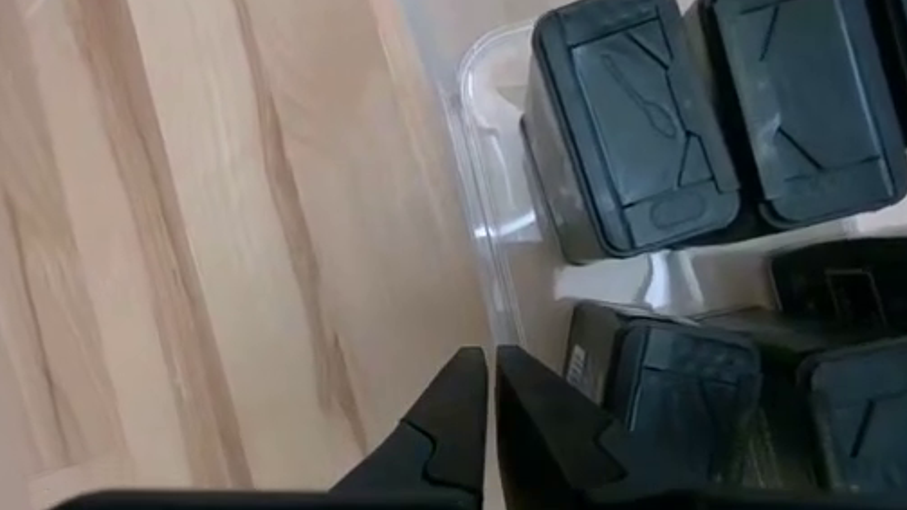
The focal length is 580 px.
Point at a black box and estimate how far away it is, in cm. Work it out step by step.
Location: (619, 123)
Opposite edges: (578, 3), (659, 247)
Apparent size = √((659 - 578)² + (247 - 3)²) = 257 px
True size ≈ 5.7 cm
Depth = focal length × true size / apparent size = 580 × 5.7 / 257 = 12.9 cm
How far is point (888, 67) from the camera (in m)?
0.123
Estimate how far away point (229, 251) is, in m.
0.223
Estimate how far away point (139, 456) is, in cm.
22.5
